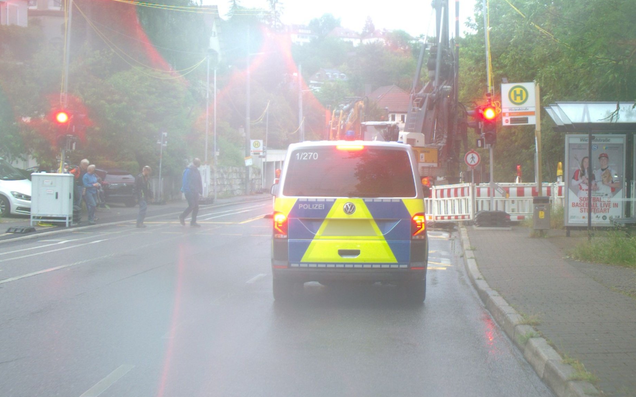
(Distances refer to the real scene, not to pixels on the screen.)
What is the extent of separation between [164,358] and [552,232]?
17.2m

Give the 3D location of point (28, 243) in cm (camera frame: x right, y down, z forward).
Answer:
(-564, 87, 2309)

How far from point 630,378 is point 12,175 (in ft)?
92.3

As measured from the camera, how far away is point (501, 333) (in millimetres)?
11707

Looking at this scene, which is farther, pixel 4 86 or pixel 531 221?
pixel 4 86

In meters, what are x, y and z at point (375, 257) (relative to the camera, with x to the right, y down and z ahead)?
(0.66, 0.67, 13.51)

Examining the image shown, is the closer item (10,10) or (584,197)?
(584,197)

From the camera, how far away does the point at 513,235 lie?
25.9m

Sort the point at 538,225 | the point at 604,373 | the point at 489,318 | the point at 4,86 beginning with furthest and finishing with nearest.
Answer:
1. the point at 4,86
2. the point at 538,225
3. the point at 489,318
4. the point at 604,373

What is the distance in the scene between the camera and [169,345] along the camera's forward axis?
10268 mm

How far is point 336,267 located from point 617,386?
608 cm

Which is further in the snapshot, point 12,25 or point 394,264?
point 12,25

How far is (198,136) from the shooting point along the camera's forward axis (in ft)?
204

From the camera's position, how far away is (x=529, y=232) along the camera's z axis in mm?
27413

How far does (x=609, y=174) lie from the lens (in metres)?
25.6

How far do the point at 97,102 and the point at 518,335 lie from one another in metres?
26.0

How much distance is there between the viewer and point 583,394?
7547 millimetres

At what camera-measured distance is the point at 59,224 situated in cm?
2948

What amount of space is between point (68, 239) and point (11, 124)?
39.2 feet

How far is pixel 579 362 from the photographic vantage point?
862 cm

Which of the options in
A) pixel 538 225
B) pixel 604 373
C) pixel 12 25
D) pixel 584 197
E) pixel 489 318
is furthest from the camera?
pixel 12 25

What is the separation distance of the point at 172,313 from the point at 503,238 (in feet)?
43.5

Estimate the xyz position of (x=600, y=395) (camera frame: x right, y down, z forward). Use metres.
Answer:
(1.75, 1.22, 7.38)
